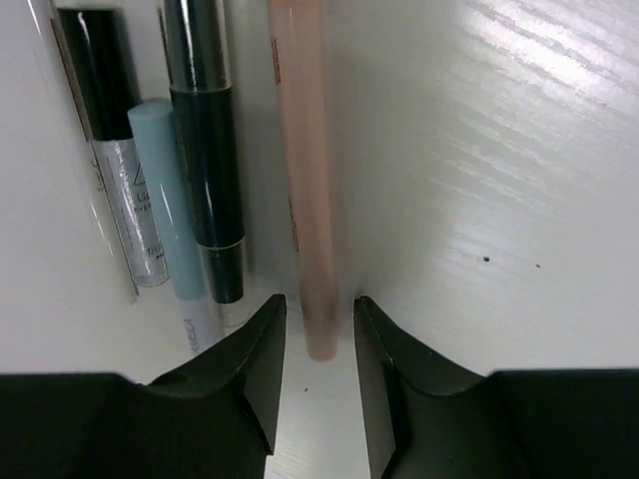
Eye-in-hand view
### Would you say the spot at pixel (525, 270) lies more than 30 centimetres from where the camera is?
No

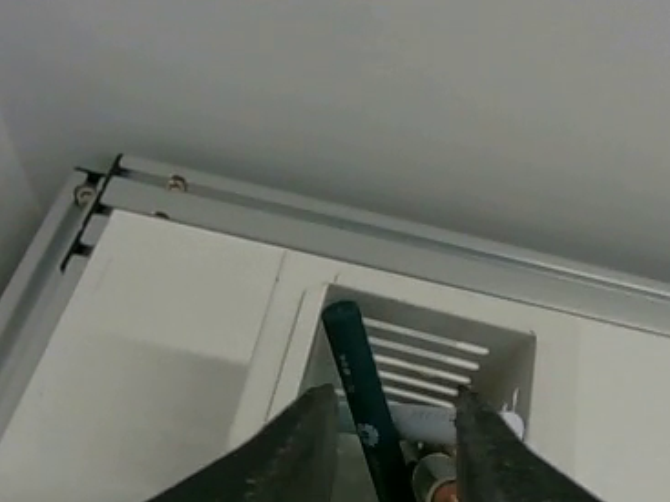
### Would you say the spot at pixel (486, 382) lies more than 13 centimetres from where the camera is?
Yes

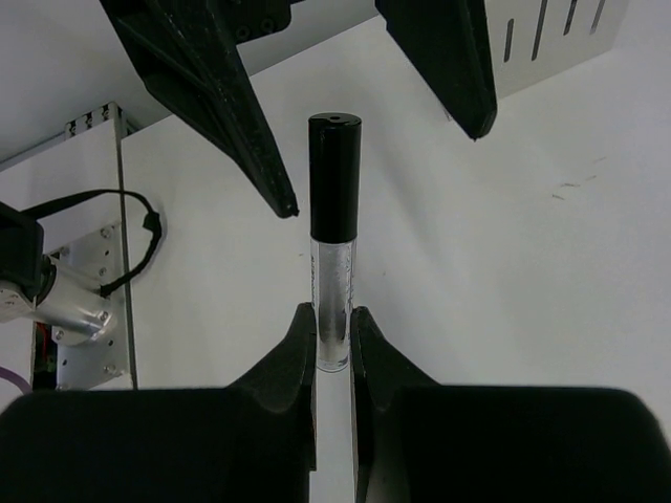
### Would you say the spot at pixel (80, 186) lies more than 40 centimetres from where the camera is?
Yes

